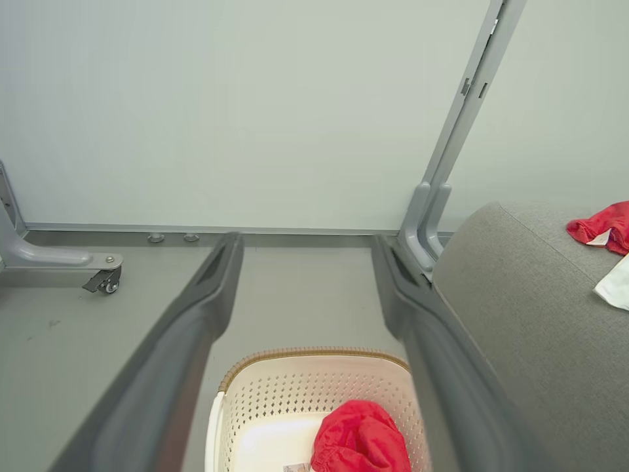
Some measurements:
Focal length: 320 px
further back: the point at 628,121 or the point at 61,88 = The point at 628,121.
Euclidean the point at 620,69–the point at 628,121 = 18 cm.
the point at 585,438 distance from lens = 40 cm.
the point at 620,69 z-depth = 79 cm.
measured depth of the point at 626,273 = 43 cm.
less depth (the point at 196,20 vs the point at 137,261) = The point at 196,20.
